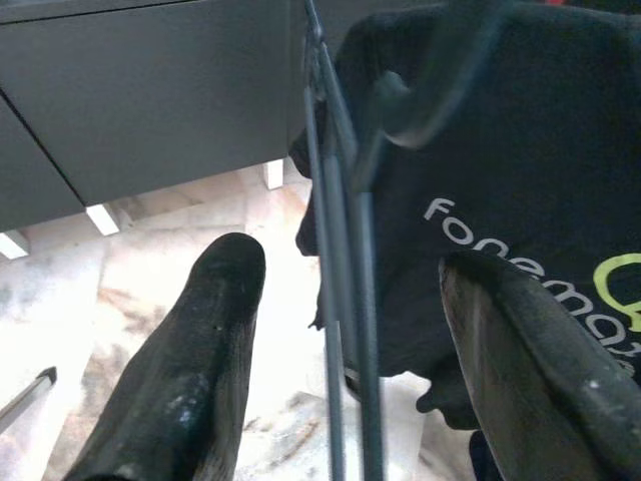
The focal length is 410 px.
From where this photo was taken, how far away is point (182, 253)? Depth: 93.9 centimeters.
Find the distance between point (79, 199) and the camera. 69.9 centimeters, roughly.
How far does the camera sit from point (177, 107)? 61.6 centimeters.
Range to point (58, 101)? 54.1 centimeters, roughly.
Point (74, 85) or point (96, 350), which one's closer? Point (74, 85) is the nearer one.
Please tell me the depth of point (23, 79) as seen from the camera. Roughly 50.1 centimeters.
